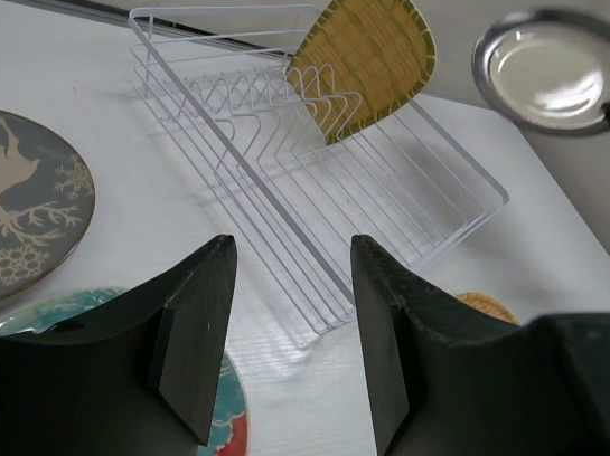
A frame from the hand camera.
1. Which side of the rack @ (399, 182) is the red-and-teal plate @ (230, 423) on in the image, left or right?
Left.
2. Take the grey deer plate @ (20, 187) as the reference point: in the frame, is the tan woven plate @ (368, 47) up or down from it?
Up.
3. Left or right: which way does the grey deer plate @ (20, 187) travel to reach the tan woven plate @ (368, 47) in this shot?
Right.
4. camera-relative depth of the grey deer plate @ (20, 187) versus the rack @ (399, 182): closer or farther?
Closer.
